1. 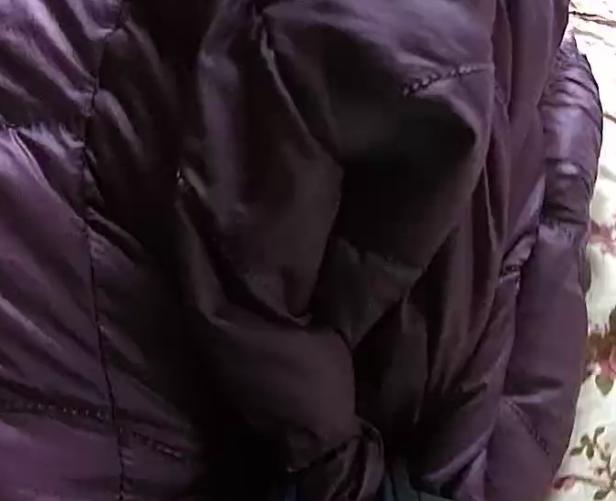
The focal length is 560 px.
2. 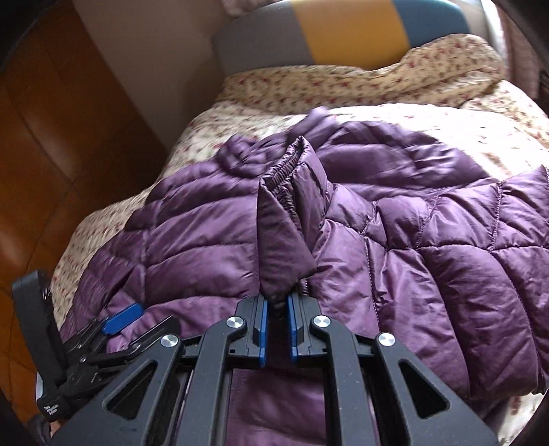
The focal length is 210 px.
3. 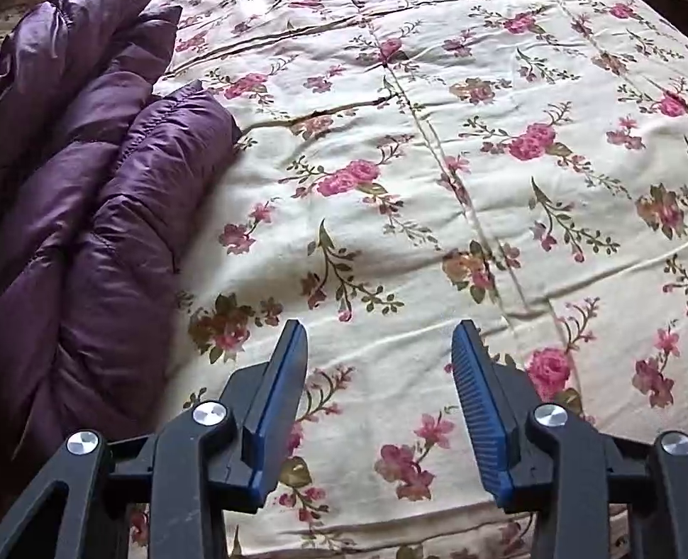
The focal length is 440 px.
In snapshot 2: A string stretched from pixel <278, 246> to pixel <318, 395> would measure 91 millimeters.
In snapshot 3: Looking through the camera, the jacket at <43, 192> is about 151 millimeters away.
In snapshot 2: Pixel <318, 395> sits 92 millimeters from the camera.
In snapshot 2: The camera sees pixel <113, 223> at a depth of 393 millimeters.
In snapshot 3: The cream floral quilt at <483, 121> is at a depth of 204 millimeters.
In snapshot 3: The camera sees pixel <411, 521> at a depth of 127 millimeters.
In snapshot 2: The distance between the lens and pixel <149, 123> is 1308 millimeters.
